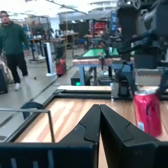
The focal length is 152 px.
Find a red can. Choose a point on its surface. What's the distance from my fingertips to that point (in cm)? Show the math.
Where the fingertips would meet: at (100, 111), depth ≈ 11.0 cm
Red can: at (147, 112), depth ≈ 37.4 cm
Ahead = object depth − fingertip depth = 37.4 − 11.0 = 26.4 cm
Right of the fingertips ≈ 14.1 cm
Down from the fingertips ≈ 4.8 cm
Total distance = √(ahead² + right² + down²) = √(26.4² + 14.1² + 4.8²) = 30.3 cm
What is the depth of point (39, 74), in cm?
481.2
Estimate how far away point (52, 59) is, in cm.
487.3
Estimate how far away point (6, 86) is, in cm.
353.6
